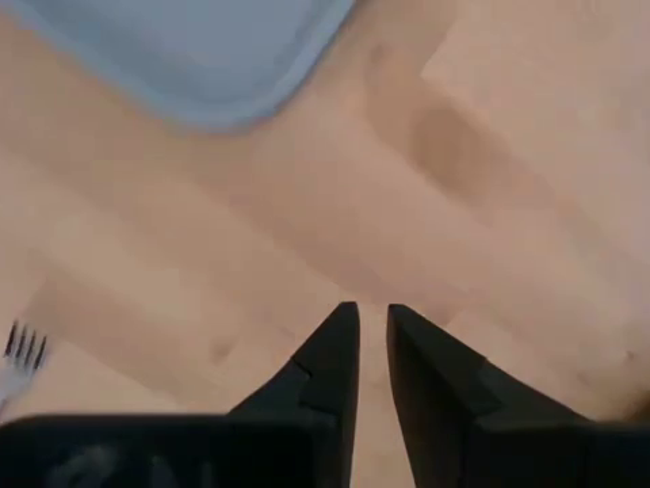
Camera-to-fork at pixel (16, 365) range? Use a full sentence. The fork at pixel (16, 365) lies at roughly 31.3 centimetres from the camera.
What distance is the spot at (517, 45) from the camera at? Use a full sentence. The spot at (517, 45) appears at a camera distance of 26.9 centimetres.
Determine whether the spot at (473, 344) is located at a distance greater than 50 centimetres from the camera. no
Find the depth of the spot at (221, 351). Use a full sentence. The camera sees the spot at (221, 351) at a depth of 31.3 centimetres.
